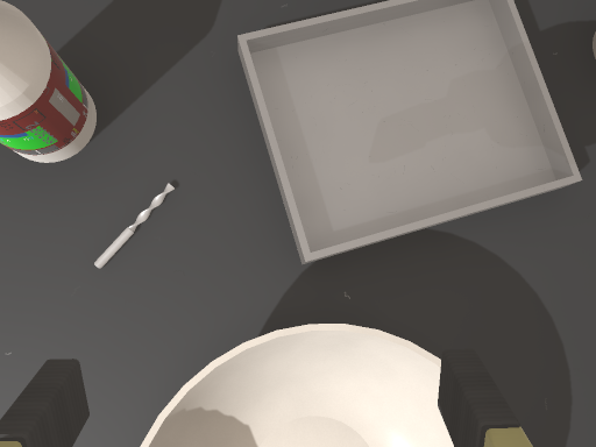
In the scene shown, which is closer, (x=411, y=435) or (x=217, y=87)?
(x=411, y=435)

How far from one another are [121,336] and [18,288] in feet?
0.203

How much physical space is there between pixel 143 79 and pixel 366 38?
0.449 ft

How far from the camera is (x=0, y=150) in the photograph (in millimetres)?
278

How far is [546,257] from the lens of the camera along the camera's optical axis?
29.6cm

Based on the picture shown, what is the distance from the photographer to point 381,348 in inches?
9.17

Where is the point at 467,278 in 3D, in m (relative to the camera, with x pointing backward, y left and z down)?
(-0.290, -0.099, 0.032)

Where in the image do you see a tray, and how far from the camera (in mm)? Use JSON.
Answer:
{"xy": [402, 119], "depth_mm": 299}

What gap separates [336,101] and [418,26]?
73 millimetres

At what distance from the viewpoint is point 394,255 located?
0.945 feet

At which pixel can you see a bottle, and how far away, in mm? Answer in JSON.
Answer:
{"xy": [38, 94], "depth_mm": 218}

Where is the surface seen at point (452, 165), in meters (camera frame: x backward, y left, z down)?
(-0.297, -0.093, -0.035)

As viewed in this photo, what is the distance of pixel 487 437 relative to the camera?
0.108 metres

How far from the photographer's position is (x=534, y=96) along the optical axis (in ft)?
0.980

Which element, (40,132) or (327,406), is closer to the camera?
(40,132)

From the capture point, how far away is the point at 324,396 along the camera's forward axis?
0.873ft

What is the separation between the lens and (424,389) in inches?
9.55

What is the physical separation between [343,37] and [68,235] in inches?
7.85
